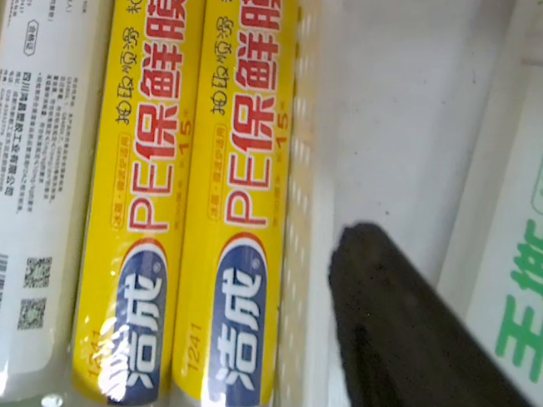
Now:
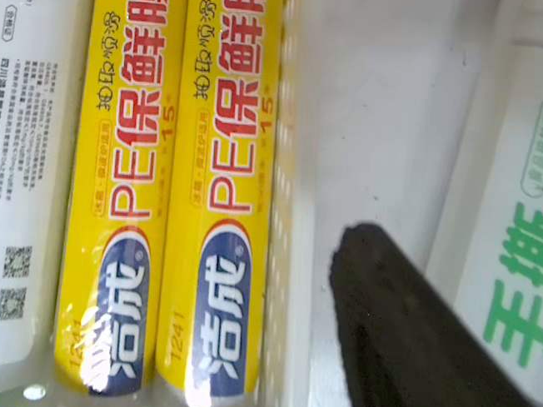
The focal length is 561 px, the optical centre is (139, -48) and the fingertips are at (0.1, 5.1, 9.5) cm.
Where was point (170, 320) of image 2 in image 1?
[187, 331]
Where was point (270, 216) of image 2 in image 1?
[285, 230]
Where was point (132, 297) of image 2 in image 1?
[149, 308]
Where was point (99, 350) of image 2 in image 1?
[117, 360]
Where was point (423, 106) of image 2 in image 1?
[435, 124]
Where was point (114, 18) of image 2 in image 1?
[133, 34]
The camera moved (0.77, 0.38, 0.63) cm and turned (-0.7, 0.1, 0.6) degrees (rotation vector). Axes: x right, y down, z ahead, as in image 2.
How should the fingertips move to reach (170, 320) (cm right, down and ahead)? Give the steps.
In image 1: (187, 331)
Lens distortion: small
Without the rotation = (187, 331) rotated by (0.7, -0.1, -0.6) degrees = (190, 321)
Parallax in x = 190 − 170 = 20 px
Pixels from centre = 190 − 139 = 51 px
Depth = (focal length × move right − pixels from centre × move ahead) / parallax = (561 × 0.77 − 51 × 0.63) / 20 = (431.97 − 32.13) / 20 = 399.84 / 20 = 20.0 cm
Right of the camera ≈ 1.1 cm
Down from the camera ≈ 12.3 cm
Offset = (right, down, depth) − fingertips = (1.1, 12.3, 20.0) − (0.1, 5.1, 9.5) = (1.0, 7.2, 10.5) cm
Between the fingers? no
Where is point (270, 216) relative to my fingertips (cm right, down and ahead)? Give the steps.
In image 1: (285, 230)
Lens distortion: small
Without the rotation = (285, 230) rotated by (0.7, -0.1, -0.6) degrees = (286, 220)
Parallax in x = 286 − 270 = 16 px
Pixels from centre = 286 − 139 = 147 px
Depth = (focal length × move right − pixels from centre × move ahead) / parallax = (561 × 0.77 − 147 × 0.63) / 16 = (431.97 − 92.61) / 16 = 339.36 / 16 = 21.2 cm
Right of the camera ≈ 4.9 cm
Down from the camera ≈ 9.3 cm
Offset = (right, down, depth) − fingertips = (4.9, 9.3, 21.2) − (0.1, 5.1, 9.5) = (4.8, 4.2, 11.7) cm
Between the fingers? no
